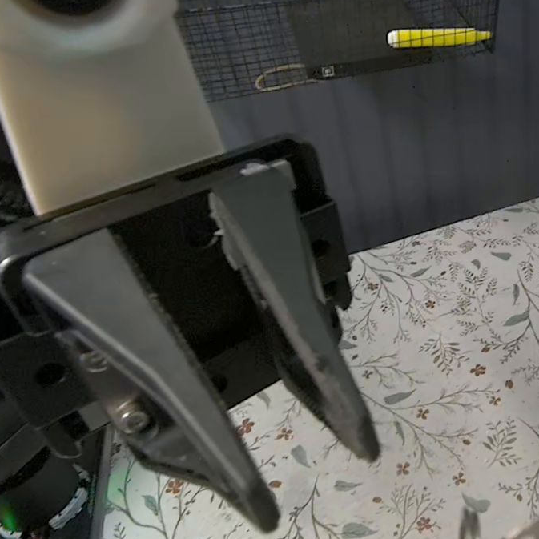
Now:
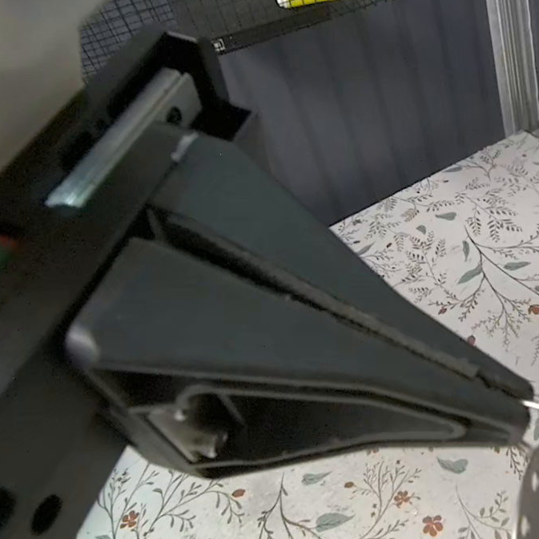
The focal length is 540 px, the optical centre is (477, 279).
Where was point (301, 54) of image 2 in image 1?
[395, 81]
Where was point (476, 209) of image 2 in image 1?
[530, 254]
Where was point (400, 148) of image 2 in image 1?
[468, 180]
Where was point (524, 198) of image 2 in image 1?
out of view
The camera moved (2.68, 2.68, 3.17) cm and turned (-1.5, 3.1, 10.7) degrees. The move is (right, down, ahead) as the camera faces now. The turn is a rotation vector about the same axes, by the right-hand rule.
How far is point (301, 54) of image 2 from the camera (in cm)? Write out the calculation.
In image 1: (395, 81)
Lens distortion: small, but non-square pixels can throw off triangulation
Depth by eye ~ 70.4 cm
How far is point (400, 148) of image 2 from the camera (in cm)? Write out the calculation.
In image 1: (468, 180)
Lens distortion: small, but non-square pixels can throw off triangulation
Depth by eye ~ 84.0 cm
